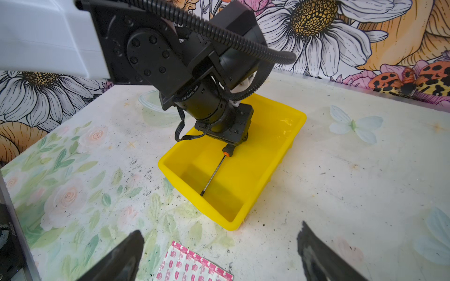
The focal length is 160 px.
Operator: How much farther forward along the gripper's axis is the thin shaft at x=214, y=173 than the fingertips? Report lengths in inches. Digits only.
Robot: 8.4
Operator: vertical offset, wrist-cam image, gripper line to the pink-patterned plaster sheet at x=192, y=265
Report lengths in inches.
Robot: 7.5 down
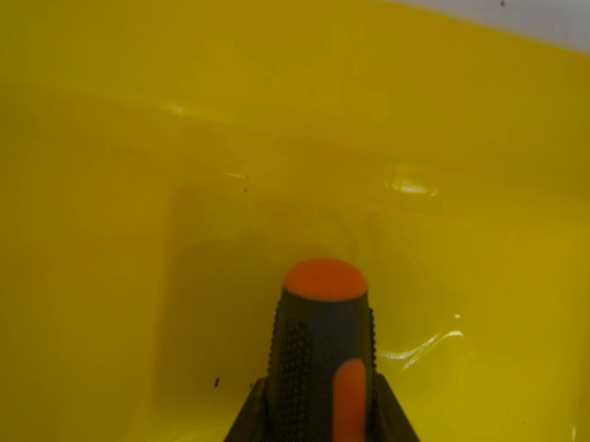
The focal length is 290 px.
Operator: vertical offset, wrist-cam image, gripper line to the orange-and-black handle at x=323, y=338
Report lengths in inches.
Robot: 1.3 up
